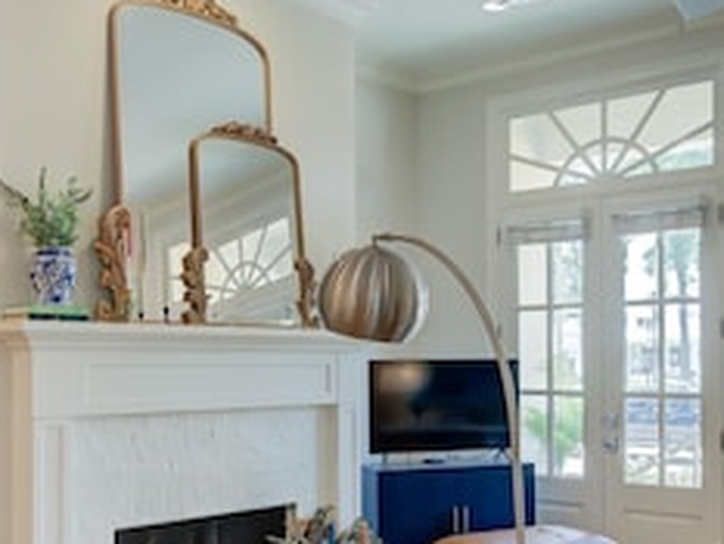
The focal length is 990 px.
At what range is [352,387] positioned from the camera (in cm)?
500

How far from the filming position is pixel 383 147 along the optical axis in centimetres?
652

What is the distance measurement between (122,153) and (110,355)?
0.85 m

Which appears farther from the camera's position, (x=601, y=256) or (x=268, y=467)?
(x=601, y=256)

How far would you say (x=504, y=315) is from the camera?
20.2 ft

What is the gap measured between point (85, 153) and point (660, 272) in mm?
3130

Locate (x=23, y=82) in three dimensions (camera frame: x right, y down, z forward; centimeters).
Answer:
(-128, -71, 398)

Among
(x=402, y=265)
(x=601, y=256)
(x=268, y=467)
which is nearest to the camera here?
(x=402, y=265)

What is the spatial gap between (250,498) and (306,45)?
224cm

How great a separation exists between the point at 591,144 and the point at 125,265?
120 inches

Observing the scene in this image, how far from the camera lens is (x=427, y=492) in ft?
17.2

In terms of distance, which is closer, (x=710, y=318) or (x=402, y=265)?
(x=402, y=265)

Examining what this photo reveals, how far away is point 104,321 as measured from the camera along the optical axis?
13.1 feet

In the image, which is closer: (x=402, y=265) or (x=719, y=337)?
(x=402, y=265)

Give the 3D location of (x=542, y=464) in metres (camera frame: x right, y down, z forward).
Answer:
(1.12, 1.19, 5.97)

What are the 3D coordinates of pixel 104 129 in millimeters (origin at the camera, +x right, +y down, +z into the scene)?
(-1044, -572, 4216)

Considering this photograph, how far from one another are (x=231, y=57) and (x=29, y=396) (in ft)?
6.01

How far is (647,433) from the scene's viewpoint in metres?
5.46

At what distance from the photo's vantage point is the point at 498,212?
6.26 meters

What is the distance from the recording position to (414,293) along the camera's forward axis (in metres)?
1.76

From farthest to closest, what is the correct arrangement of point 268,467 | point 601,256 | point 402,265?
point 601,256, point 268,467, point 402,265

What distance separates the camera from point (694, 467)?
17.3 ft

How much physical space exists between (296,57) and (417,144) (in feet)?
6.12
